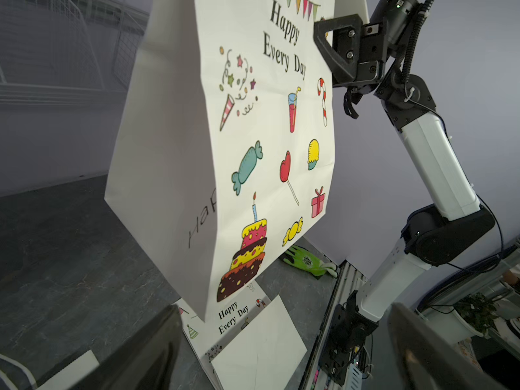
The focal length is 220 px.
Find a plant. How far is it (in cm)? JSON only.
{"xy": [475, 307], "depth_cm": 70.3}
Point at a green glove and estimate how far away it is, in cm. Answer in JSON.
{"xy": [298, 257], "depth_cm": 72.3}
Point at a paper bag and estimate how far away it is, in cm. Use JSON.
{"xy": [226, 134], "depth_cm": 12.0}
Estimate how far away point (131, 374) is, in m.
0.069
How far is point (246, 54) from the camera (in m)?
0.124
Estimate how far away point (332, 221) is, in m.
0.821
